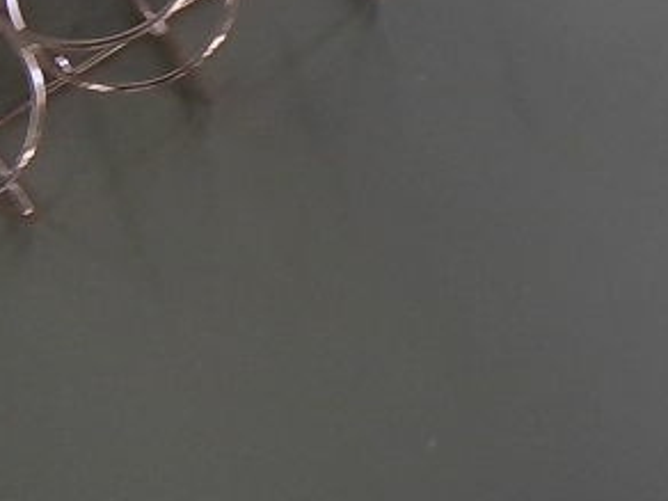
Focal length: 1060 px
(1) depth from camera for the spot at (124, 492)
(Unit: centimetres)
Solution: About 44.3 centimetres
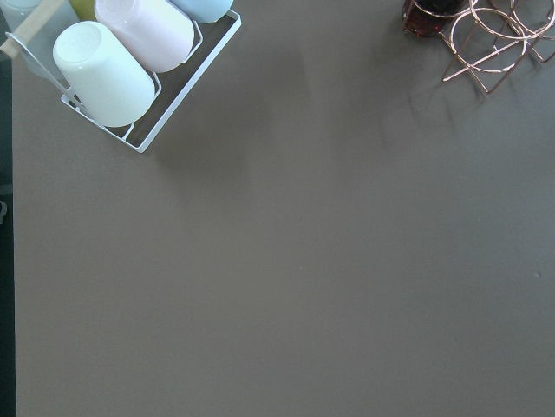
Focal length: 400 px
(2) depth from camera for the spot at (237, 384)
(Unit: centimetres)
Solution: About 44.0 centimetres
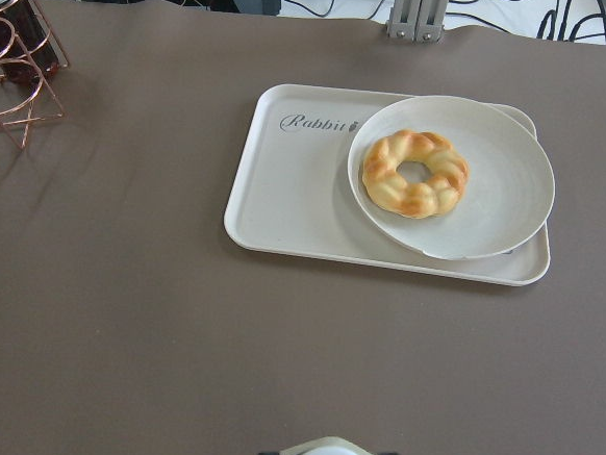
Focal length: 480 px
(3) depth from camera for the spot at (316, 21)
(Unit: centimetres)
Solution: About 64.0 centimetres
